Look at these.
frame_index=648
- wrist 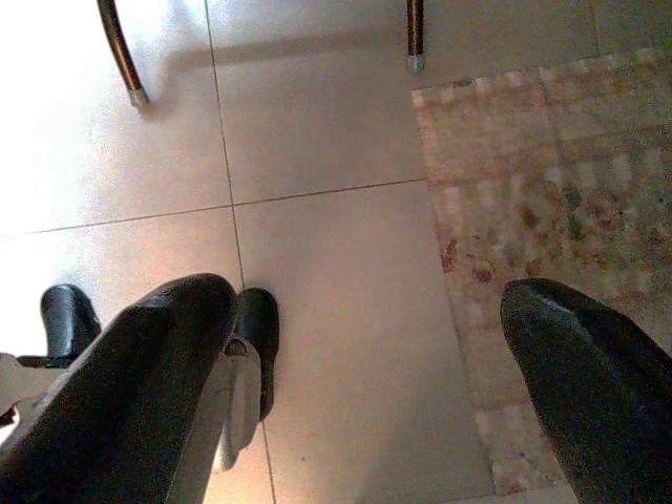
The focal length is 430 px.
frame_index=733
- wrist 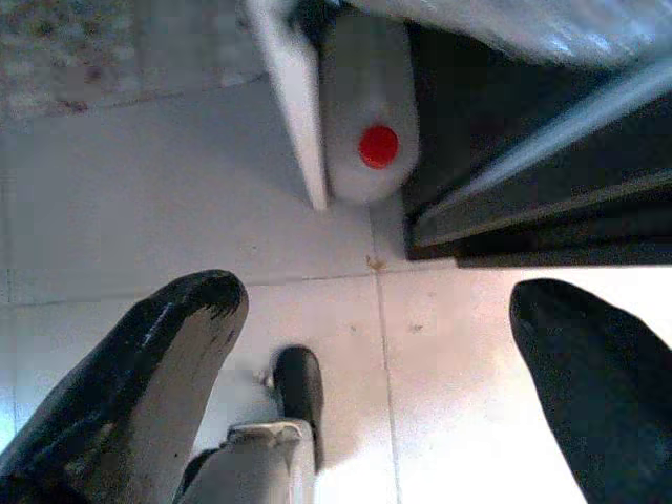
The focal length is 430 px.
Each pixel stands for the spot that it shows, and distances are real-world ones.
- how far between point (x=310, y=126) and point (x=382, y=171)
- About 20.3 centimeters, straight-line.
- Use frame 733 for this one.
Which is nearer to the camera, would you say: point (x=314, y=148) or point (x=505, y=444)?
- Point (x=314, y=148) is closer.
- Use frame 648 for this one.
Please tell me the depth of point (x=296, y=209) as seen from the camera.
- I'd say 64.1 centimeters.
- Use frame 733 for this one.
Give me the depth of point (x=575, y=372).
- It's 7.7 centimeters away.
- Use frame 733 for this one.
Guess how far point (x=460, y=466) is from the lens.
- Its depth is about 65.2 centimeters.
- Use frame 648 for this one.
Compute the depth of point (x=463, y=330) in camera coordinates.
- Depth: 65.6 centimeters.
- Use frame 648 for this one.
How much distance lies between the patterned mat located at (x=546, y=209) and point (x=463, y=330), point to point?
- Just about 22.9 centimeters.
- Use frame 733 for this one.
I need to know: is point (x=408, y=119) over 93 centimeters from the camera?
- No
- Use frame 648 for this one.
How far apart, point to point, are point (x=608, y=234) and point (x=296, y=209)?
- About 48.8 centimeters.
